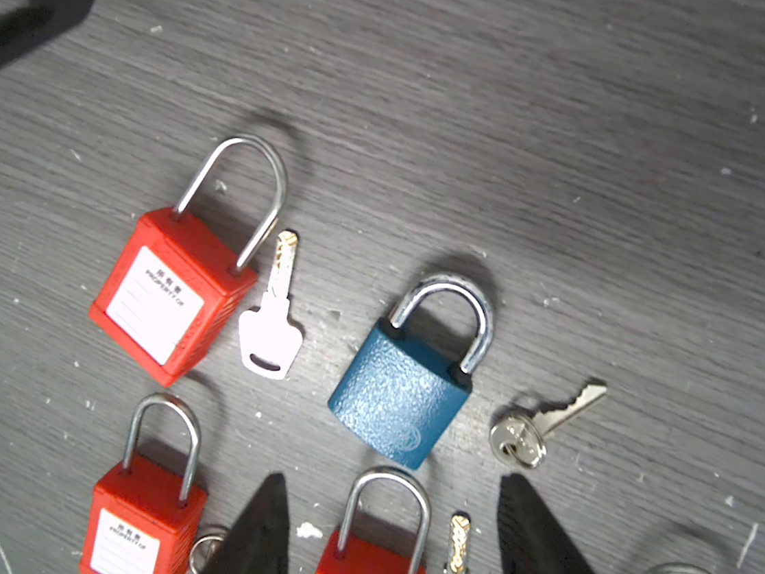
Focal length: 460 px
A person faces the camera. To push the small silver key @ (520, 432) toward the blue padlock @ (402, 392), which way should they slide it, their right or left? right
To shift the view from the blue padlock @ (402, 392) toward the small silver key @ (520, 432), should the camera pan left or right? right
